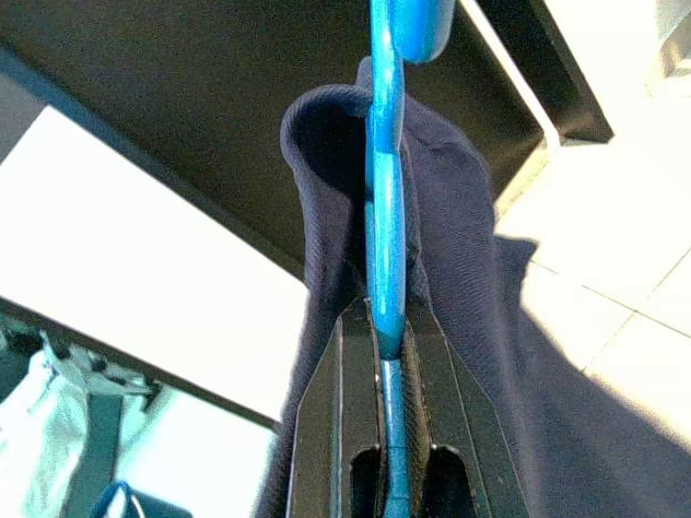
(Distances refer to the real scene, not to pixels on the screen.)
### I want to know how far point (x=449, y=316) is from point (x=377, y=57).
6.6 cm

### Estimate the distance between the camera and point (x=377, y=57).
8.2 cm

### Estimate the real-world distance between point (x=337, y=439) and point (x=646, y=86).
143.4 cm

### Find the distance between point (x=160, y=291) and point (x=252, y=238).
20.4 cm

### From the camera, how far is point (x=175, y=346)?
89.4 cm

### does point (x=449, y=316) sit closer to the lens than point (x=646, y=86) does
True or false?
True

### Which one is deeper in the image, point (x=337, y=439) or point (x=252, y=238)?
Point (x=252, y=238)

